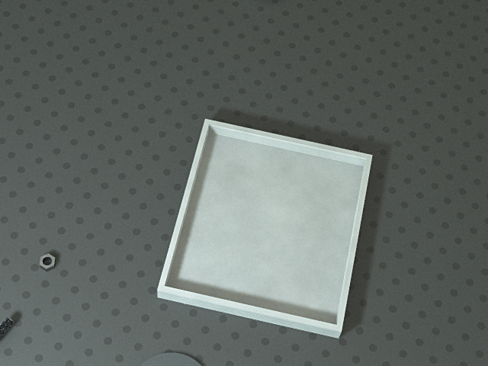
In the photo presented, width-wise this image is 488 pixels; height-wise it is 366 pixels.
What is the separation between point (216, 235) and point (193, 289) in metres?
0.071

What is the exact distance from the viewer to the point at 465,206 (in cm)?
115.1

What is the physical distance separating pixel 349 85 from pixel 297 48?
0.275 feet

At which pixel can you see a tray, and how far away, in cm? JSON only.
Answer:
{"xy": [268, 229], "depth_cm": 111.7}

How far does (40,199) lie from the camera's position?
1120 millimetres

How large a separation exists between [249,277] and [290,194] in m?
0.115

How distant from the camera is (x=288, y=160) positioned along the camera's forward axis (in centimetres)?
116.2

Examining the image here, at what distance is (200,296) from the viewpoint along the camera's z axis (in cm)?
105.2

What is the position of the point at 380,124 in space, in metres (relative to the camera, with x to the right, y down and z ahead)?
(0.167, -0.071, 1.198)

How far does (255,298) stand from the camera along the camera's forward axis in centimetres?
107.5

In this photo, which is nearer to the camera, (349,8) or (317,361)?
(317,361)

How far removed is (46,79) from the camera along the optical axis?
1199 millimetres

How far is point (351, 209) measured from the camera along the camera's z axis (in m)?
1.136

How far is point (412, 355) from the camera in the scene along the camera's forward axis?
1058mm

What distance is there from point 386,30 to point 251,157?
26.5 centimetres

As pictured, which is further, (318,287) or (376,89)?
(376,89)

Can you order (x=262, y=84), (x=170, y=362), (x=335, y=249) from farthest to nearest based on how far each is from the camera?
(x=262, y=84) > (x=335, y=249) > (x=170, y=362)

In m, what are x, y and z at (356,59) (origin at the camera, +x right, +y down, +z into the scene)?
(0.143, -0.157, 1.244)
